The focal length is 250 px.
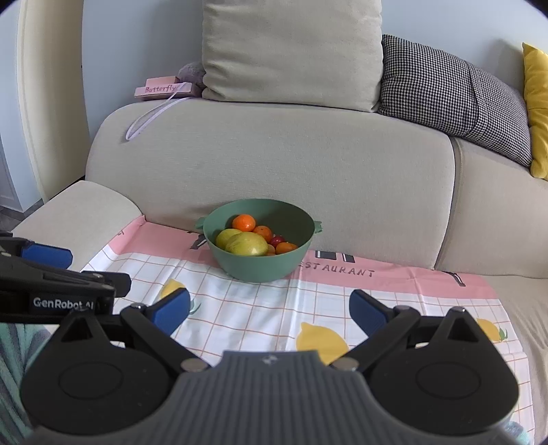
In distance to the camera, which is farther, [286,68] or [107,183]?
[107,183]

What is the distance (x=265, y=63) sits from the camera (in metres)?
0.48

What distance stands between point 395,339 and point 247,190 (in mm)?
492

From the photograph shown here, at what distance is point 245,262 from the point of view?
15.02 inches

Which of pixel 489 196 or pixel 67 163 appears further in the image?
pixel 67 163

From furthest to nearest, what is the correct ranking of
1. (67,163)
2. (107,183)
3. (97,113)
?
(67,163) → (97,113) → (107,183)

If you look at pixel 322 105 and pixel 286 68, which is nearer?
pixel 286 68

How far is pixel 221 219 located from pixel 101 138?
18.27 inches

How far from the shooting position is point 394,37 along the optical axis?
1.518ft

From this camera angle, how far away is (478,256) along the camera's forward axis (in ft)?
1.61

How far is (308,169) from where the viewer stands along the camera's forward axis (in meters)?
0.51

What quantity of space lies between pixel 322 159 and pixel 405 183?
0.612ft

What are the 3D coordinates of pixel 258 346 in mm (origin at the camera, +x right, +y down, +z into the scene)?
(-22, 165, 331)

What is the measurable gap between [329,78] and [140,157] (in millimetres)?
486

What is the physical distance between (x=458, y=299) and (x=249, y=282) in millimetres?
415

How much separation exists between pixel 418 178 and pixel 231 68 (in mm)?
482

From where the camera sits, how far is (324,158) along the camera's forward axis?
0.50m

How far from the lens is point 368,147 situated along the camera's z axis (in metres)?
0.48

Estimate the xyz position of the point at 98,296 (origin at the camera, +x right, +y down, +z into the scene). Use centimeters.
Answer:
(-9.7, 3.7, 11.3)

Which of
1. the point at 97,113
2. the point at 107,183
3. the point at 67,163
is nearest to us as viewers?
the point at 107,183

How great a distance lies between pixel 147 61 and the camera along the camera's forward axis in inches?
24.92

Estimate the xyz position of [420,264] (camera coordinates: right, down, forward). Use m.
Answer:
(0.346, 0.082, 0.529)

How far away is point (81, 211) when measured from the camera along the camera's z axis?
48.7cm
